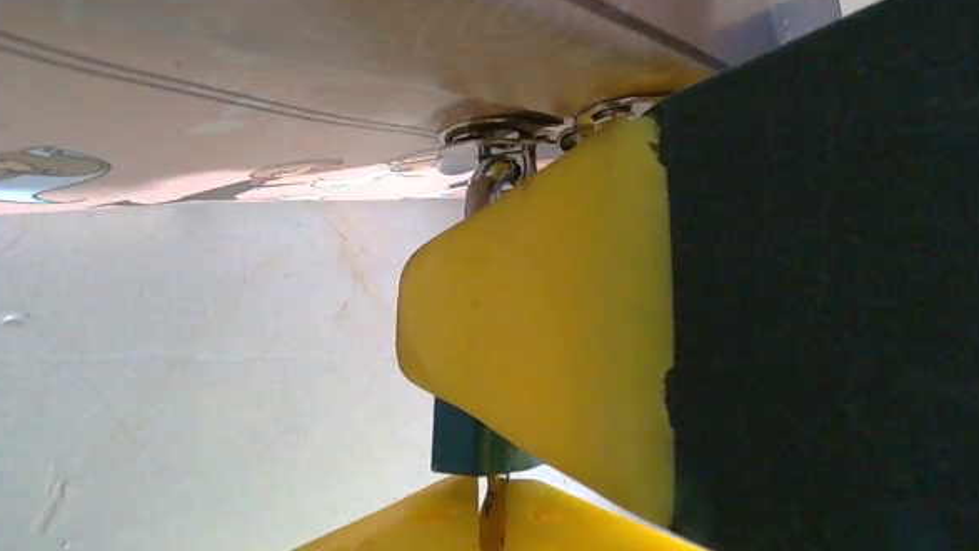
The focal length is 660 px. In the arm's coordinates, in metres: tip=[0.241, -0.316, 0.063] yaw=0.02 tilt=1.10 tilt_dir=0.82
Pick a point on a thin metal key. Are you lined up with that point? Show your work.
Thin metal key: at (491, 538)
Going straight down, the gripper lands at: (286, 497)
Offset right in the image ≈ -0.014 m (as if seen from straight overhead; perspective puts the point's pixel right of the landing spot)
Offset up in the image ≈ -0.002 m
Image right, in the arm's axes = (cos(yaw), sin(yaw)) = (cos(0.02), sin(0.02)) = (1.000, 0.020)
Image up, in the arm's axes = (-sin(yaw), cos(yaw)) = (-0.020, 1.000)
Move = offset right × image right + offset up × image up = -0.014 × (1.000, 0.020) + (-0.002) × (-0.020, 1.000) = (-0.014, -0.002) m
New position = tip + move = (0.241, -0.316) + (-0.014, -0.002) = (0.227, -0.318) m
Distance to move = √((-0.014)² + (-0.002)²) = 0.014 m
Lined up (within 0.02 m)? 0.014 < 0.02, so yes
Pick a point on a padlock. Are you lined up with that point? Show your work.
Padlock: at (456, 443)
Going straight down, the gripper lands at: (286, 497)
Offset right in the image ≈ -0.015 m (as if seen from straight overhead; perspective puts the point's pixel right of the landing spot)
Offset up in the image ≈ 0.009 m
Image right, in the arm's axes = (cos(yaw), sin(yaw)) = (cos(0.02), sin(0.02)) = (1.000, 0.020)
Image up, in the arm's axes = (-sin(yaw), cos(yaw)) = (-0.020, 1.000)
Move = offset right × image right + offset up × image up = -0.015 × (1.000, 0.020) + 0.009 × (-0.020, 1.000) = (-0.015, 0.009) m
New position = tip + move = (0.241, -0.316) + (-0.015, 0.009) = (0.226, -0.307) m
Distance to move = √((-0.015)² + 0.009²) = 0.017 m
Lined up (within 0.02 m)? 0.017 < 0.02, so yes
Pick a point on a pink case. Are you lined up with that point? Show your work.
Pink case: at (367, 22)
Going straight down, the gripper lands at: (286, 497)
Offset right in the image ≈ -0.051 m (as if seen from straight overhead; perspective puts the point's pixel right of the landing spot)
Offset up in the image ≈ 0.040 m
Image right, in the arm's axes = (cos(yaw), sin(yaw)) = (cos(0.02), sin(0.02)) = (1.000, 0.020)
Image up, in the arm's axes = (-sin(yaw), cos(yaw)) = (-0.020, 1.000)
Move = offset right × image right + offset up × image up = -0.051 × (1.000, 0.020) + 0.040 × (-0.020, 1.000) = (-0.052, 0.039) m
New position = tip + move = (0.241, -0.316) + (-0.052, 0.039) = (0.189, -0.277) m
Distance to move = √((-0.052)² + 0.039²) = 0.065 m
Lined up (within 0.02 m)? 0.065 ≥ 0.02, so no
